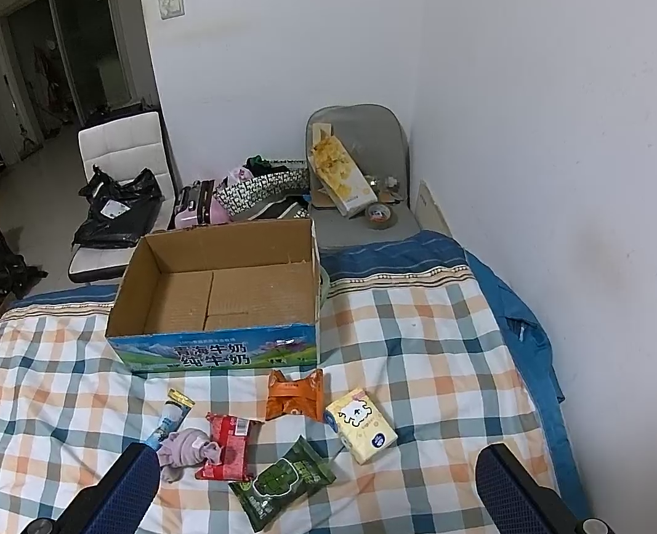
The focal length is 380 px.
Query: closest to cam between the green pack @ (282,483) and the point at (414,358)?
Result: Should be the green pack @ (282,483).
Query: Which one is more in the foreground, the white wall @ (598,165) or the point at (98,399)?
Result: Going with the white wall @ (598,165).
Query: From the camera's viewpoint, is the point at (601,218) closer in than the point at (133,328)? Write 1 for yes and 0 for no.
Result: 1
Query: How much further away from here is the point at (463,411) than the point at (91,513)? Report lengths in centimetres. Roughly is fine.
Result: Around 48 centimetres deeper.
